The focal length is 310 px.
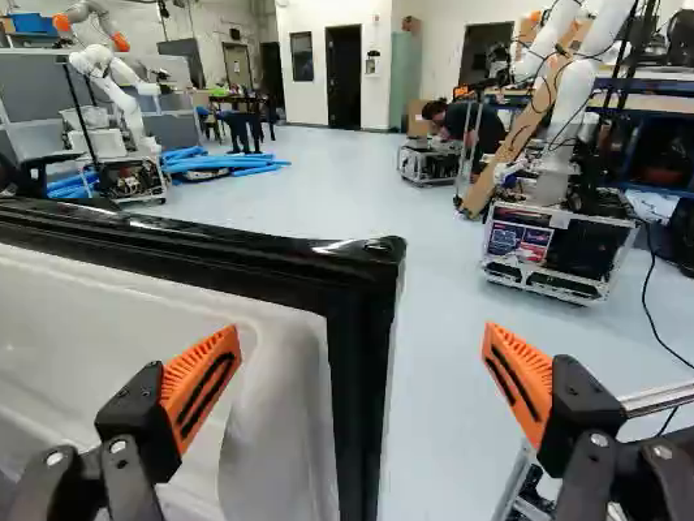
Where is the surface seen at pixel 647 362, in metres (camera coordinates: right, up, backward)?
(1.127, -0.384, -1.092)

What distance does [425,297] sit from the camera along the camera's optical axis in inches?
58.87

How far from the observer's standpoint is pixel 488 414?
948mm

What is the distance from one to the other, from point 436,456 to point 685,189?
83.36 inches

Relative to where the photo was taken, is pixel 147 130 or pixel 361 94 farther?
pixel 361 94

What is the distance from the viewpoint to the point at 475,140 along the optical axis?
224.6 centimetres

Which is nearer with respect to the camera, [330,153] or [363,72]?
[330,153]

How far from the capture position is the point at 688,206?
71.24 inches

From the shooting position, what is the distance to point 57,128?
2.84m

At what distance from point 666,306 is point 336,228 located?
1.87 meters

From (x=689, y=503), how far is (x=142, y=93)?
3398 mm

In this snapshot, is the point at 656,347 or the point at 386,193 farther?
the point at 386,193

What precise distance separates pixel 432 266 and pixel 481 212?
38.77 inches

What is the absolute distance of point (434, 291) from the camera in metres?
1.54

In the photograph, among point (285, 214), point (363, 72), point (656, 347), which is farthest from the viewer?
point (363, 72)

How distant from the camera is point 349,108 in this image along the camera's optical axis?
6.83 meters

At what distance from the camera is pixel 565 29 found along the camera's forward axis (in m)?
1.20

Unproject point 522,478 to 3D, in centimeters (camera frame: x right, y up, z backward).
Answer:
(22.1, -27.4, -37.5)

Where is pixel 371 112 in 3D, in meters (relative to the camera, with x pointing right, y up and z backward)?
(0.533, 3.129, -6.597)

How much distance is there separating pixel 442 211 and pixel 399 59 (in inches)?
190.70

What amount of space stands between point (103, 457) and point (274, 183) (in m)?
3.48

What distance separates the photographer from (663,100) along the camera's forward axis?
154.0 cm

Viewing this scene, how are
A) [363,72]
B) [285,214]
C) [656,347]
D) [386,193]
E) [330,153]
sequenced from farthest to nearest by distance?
[363,72], [330,153], [386,193], [285,214], [656,347]
